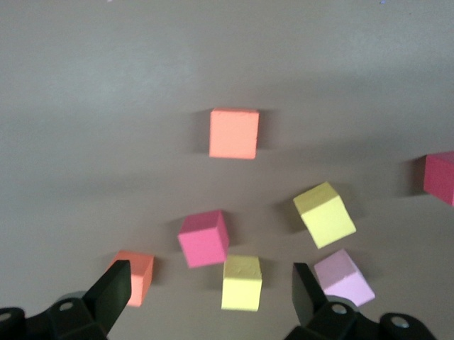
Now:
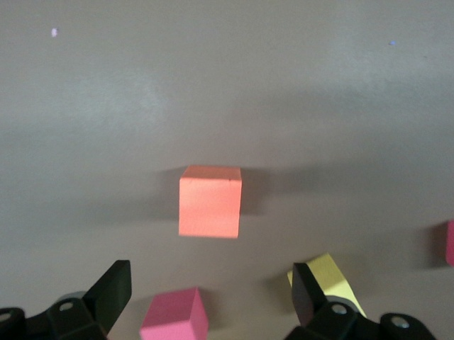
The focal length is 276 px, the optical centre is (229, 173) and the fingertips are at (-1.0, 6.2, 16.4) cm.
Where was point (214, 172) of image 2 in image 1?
[237, 109]
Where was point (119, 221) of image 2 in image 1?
[160, 153]
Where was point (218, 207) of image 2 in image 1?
[240, 134]
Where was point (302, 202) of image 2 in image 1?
[306, 139]
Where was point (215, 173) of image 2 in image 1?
[238, 110]
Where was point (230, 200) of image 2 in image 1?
[250, 128]
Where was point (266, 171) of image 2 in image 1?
[277, 112]
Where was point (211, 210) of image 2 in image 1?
[235, 136]
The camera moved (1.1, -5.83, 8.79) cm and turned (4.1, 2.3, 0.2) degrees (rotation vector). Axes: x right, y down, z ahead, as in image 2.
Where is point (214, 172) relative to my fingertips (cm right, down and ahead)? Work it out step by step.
Same point in image 1: (237, 109)
Lens distortion: small
Corrected for the turn = (237, 109) rotated by (-4.1, -2.3, -0.2) degrees = (226, 130)
Parallax in y = 130 - 172 = -42 px
Pixels from centre = 130 - 173 = -43 px
Depth = (focal length × move down - pixels from centre × move ahead) / parallax = (276 × (-5.83) - (-43) × 8.79) / (-42) = (-1609.08 - (-377.97)) / (-42) = -1231.11 / (-42) = 29.3 cm
Right of the camera = (x - centre x) × depth / focal length = (214 - 229) × 29.3 / 276 = -1.6 cm
Down from the camera = (y - centre y) × depth / focal length = (172 - 173) × 29.3 / 276 = -0.1 cm
From the fingertips = (right, down, depth) - fingertips = (-1.6, -0.1, 29.3) - (-1.0, 6.2, 16.4) = (-0.6, -6.3, 12.9) cm
Would the fingertips close on that exact spot? no
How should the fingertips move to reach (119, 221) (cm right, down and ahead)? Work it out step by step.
Same point in image 1: (160, 153)
Lens distortion: small
Corrected for the turn = (160, 153) rotated by (-4.1, -2.3, -0.2) degrees = (148, 173)
Parallax in y = 173 - 221 = -48 px
Pixels from centre = 173 - 173 = 0 px
Depth = (focal length × move down - pixels from centre × move ahead) / parallax = (276 × (-5.83) - 0 × 8.79) / (-48) = (-1609.08 - 0) / (-48) = -1609.08 / (-48) = 33.5 cm
Right of the camera = (x - centre x) × depth / focal length = (119 - 229) × 33.5 / 276 = -13.4 cm
Down from the camera = (y - centre y) × depth / focal length = (221 - 173) × 33.5 / 276 = 5.8 cm
From the fingertips = (right, down, depth) - fingertips = (-13.4, 5.8, 33.5) - (-1.0, 6.2, 16.4) = (-12.4, -0.4, 17.1) cm
Would the fingertips close on that exact spot? no
